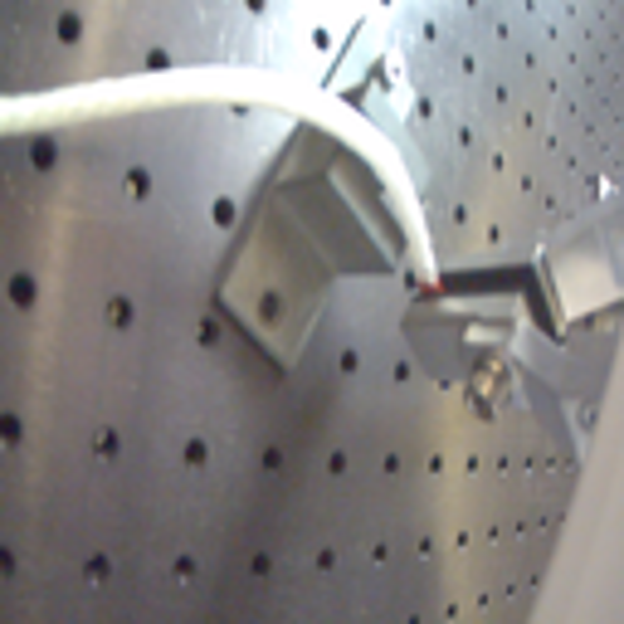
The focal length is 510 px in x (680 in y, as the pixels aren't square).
The distance separating the surface at (129, 602) and the surface at (606, 26) is roughly 374 mm.
The surface at (143, 416) lies at roughly 124 mm from the camera.
The camera sees the surface at (95, 543) at a depth of 116 mm.
The estimated depth of the surface at (553, 460) from the camera is 257 mm.
In the real scene, the surface at (36, 587) and the surface at (95, 543) are separated by 18 mm, point to point.
